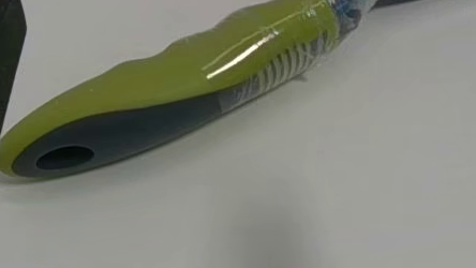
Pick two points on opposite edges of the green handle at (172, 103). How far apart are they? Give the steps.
Physical size ≈ 2.5 cm
Endpoints: (151, 57), (185, 132)
Size in the image = √((185 - 151)² + (132 - 57)²) = 82 px
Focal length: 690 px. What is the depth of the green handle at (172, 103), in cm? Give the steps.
Distance = focal length · physical size / size in the image = 690 · 2.5 / 82 = 21.0 cm
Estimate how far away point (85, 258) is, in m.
0.194
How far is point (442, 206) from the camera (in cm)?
20.9
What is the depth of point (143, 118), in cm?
20.5
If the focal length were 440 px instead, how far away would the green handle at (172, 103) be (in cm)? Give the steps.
Distance = focal length · physical size / size in the image = 440 · 2.5 / 82 = 13.4 cm
